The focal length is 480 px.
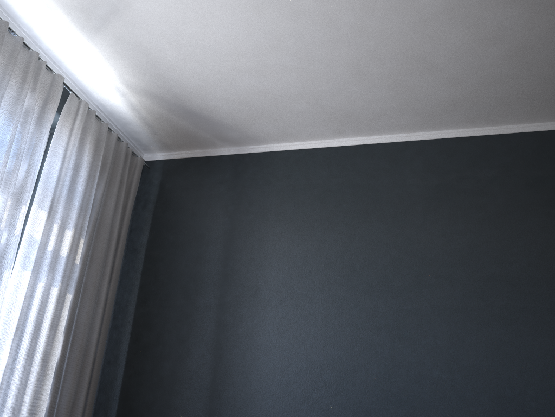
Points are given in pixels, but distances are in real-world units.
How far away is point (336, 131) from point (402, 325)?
149cm

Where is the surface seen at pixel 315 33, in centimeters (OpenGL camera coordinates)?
(22, 104, -273)

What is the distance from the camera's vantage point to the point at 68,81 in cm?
323

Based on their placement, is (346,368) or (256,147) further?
(256,147)

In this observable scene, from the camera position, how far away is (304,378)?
3096 mm

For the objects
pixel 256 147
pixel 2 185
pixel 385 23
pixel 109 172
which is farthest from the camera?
pixel 256 147

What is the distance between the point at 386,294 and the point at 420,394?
642mm

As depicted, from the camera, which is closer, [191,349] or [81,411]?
[81,411]

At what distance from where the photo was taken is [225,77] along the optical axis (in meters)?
3.14

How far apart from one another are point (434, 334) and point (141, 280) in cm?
215

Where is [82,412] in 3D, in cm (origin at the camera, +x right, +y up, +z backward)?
(-118, -119, -291)

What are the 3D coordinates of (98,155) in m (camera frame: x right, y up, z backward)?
(-1.19, 0.40, -3.20)

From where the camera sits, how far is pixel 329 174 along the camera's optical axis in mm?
3643

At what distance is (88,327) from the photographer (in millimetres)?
3016

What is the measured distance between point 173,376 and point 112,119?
6.41ft

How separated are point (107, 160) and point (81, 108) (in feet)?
1.33

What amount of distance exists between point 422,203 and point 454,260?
1.50ft

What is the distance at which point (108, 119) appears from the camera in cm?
365

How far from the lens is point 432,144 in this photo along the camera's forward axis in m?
3.53

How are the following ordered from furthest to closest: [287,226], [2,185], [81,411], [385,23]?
[287,226] → [81,411] → [385,23] → [2,185]

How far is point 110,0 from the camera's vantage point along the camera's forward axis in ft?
8.57

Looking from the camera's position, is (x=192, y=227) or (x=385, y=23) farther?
(x=192, y=227)

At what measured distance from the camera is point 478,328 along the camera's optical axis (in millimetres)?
2960
